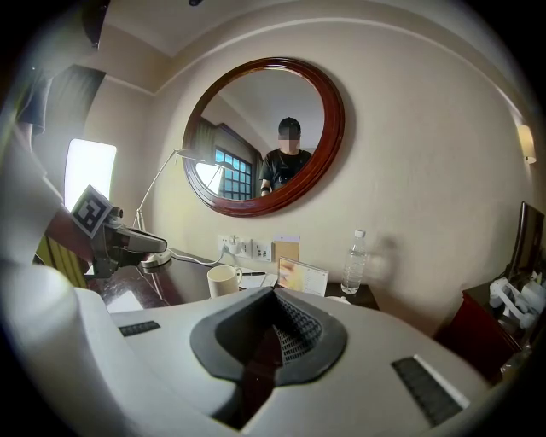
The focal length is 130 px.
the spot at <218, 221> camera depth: 57 centimetres
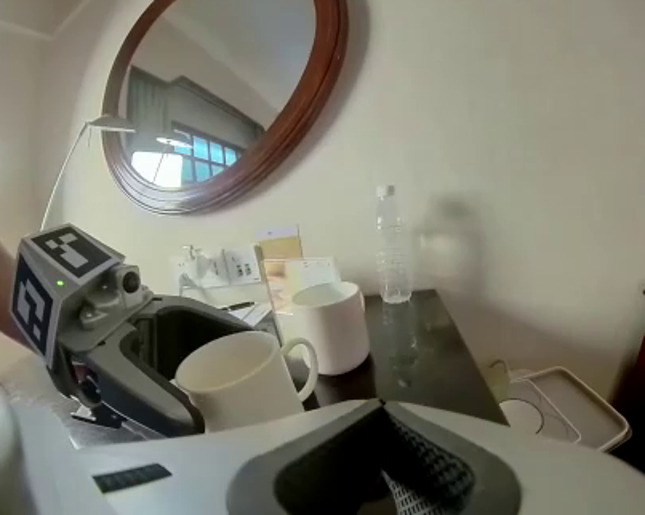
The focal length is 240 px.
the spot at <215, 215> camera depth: 58 centimetres
